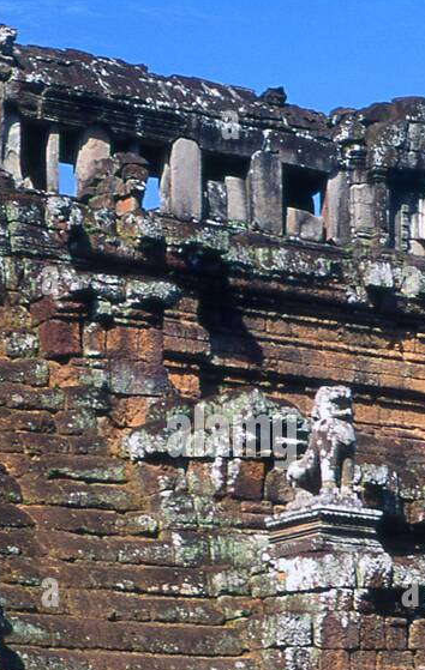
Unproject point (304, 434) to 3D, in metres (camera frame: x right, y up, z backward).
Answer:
(0.75, -0.81, -19.00)

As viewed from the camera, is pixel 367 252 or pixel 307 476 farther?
pixel 367 252

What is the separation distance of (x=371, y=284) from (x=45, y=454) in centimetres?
797

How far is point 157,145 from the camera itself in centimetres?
2879

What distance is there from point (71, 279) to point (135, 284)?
742 millimetres

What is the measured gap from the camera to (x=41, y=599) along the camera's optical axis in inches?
656

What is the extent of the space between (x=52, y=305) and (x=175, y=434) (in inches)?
86.0

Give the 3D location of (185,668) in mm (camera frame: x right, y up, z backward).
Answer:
(-194, -2383, -16550)

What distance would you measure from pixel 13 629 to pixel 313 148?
1515cm

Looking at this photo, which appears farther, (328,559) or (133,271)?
(133,271)

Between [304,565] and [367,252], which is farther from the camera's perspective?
[367,252]

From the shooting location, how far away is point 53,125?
27.5 metres

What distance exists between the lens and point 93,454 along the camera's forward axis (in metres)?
18.8

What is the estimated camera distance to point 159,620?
17.0 metres

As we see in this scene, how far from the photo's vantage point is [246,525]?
18.2 metres

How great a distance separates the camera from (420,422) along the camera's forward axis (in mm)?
26053

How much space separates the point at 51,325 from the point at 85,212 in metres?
2.96

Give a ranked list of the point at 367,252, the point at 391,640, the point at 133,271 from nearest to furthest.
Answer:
the point at 391,640 < the point at 133,271 < the point at 367,252

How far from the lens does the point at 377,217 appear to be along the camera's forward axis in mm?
30376

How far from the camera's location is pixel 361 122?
3093 centimetres

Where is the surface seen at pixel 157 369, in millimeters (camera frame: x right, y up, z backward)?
(-485, -309, -20719)

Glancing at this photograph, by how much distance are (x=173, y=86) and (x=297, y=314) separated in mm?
4899

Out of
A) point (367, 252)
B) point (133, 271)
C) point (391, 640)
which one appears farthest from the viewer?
point (367, 252)
